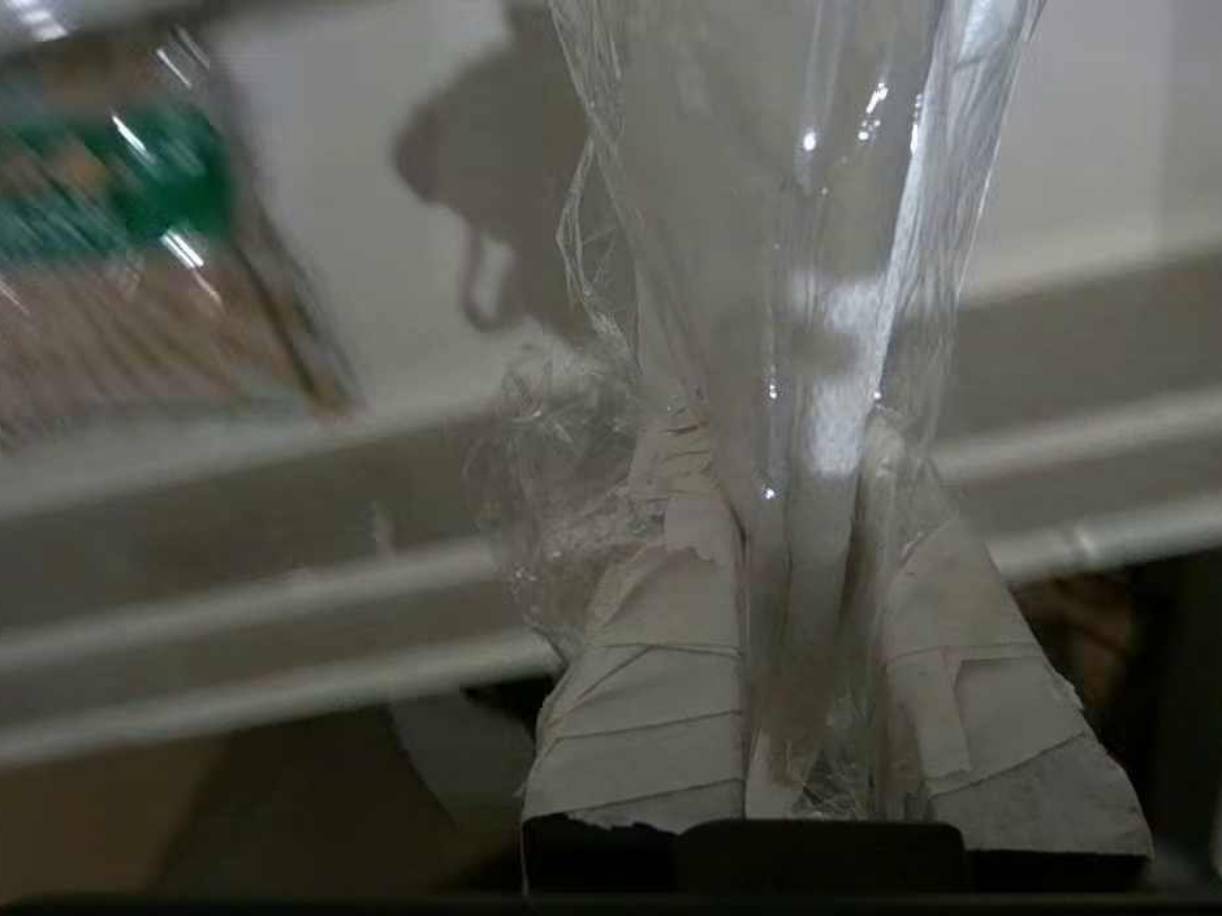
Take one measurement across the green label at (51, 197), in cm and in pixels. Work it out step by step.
Physical size ≈ 6.3 cm
Edges: (44, 124), (58, 260)
Apparent size = sqrt((58 - 44)^2 + (260 - 124)^2) = 137 px
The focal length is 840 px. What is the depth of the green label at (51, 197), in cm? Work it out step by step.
Depth = focal length * physical size / apparent size = 840 * 6.3 / 137 = 38.6 cm
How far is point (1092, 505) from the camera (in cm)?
36.1
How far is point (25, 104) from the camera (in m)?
0.376
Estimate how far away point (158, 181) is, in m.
0.398
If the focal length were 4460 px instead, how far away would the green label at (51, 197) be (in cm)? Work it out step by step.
Depth = focal length * physical size / apparent size = 4460 * 6.3 / 137 = 205.1 cm
